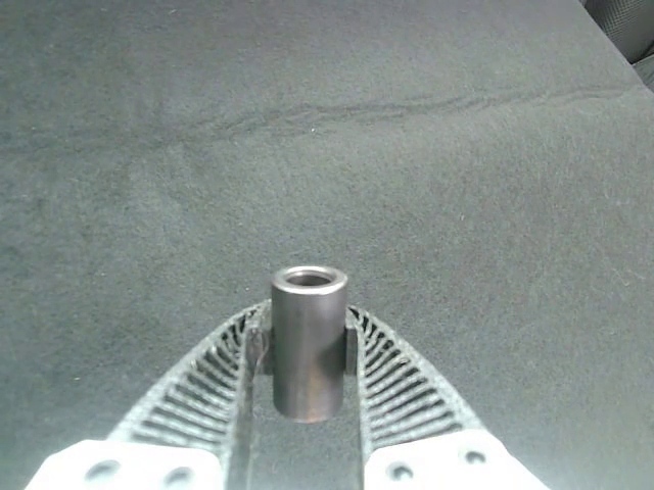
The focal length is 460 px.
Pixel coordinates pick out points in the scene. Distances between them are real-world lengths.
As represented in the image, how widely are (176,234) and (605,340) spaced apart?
22.4 cm

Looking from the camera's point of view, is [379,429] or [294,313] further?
[294,313]

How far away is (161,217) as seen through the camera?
19.8 cm

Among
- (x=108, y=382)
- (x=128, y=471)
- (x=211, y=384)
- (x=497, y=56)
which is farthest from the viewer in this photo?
(x=497, y=56)

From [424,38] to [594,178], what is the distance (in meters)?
0.145

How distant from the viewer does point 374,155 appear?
9.93 inches

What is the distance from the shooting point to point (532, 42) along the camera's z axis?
1.167 feet

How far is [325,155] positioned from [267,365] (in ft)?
0.477

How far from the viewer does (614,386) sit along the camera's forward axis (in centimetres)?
23.5

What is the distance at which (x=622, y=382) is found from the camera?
0.238m

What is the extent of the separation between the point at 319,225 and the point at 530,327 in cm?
11.8

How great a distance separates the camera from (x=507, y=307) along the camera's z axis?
0.769 ft

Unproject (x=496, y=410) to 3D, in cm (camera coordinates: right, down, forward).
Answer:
(7.7, 7.6, 20.6)

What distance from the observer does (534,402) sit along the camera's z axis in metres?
0.215

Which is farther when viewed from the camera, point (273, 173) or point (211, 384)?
point (273, 173)

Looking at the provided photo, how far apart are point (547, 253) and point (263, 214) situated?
0.527 feet

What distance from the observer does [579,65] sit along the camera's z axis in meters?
0.363

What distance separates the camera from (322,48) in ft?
0.915

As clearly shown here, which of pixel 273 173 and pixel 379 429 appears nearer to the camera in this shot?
pixel 379 429

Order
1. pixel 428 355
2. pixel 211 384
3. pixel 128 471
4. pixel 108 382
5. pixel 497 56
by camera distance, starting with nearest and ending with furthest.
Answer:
pixel 128 471 < pixel 211 384 < pixel 108 382 < pixel 428 355 < pixel 497 56

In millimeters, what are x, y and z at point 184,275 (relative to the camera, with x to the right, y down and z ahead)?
(-56, 15, 190)

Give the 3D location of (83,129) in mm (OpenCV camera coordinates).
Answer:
(-105, -48, 205)

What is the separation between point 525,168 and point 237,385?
9.76 inches
